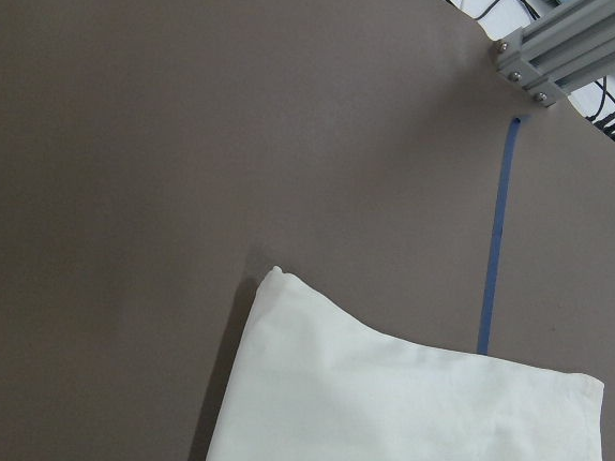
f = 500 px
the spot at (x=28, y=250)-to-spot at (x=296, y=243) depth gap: 7cm
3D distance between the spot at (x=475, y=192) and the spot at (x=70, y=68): 28cm
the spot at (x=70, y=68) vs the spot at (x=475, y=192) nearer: The spot at (x=70, y=68)
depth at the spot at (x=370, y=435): 28cm
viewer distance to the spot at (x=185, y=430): 23cm
